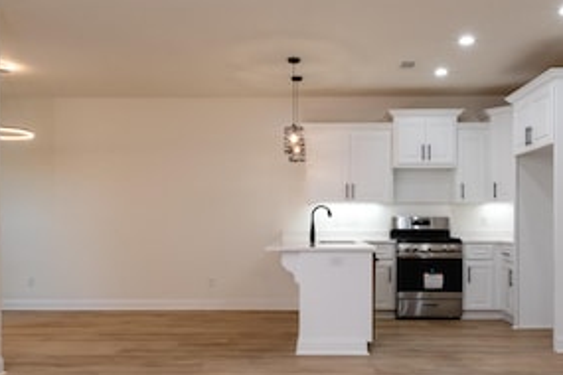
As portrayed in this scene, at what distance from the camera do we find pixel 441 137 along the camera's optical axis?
21.7 feet

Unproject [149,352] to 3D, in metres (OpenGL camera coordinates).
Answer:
(-1.19, -1.50, -4.82)

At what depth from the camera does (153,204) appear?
7.12 m

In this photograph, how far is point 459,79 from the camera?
6292mm

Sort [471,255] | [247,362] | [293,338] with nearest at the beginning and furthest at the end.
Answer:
[247,362] → [293,338] → [471,255]

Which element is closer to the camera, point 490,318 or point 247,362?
point 247,362

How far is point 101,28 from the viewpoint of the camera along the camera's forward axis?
4.57 metres

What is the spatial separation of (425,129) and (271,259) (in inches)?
101

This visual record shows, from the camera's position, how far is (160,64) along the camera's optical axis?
5.62 m

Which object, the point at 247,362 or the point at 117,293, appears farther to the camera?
the point at 117,293

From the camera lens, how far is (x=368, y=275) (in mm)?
4821

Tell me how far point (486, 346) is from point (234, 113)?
4155 mm

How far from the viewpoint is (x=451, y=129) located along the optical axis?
6.61 metres

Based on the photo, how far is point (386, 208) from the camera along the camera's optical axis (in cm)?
698

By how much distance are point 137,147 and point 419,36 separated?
13.1 ft

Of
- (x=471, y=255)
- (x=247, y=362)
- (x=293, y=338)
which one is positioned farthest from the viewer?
(x=471, y=255)

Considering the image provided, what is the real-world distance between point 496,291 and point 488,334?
39.7 inches

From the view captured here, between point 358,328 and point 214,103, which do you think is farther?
point 214,103

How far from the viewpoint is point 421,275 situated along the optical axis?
6.28 m

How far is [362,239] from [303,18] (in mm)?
3425

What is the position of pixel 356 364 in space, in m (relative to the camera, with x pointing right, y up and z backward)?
(0.63, -1.48, -4.42)

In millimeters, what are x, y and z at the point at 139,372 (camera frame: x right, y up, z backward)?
(-1121, -1466, -4207)

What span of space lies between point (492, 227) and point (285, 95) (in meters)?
3.19
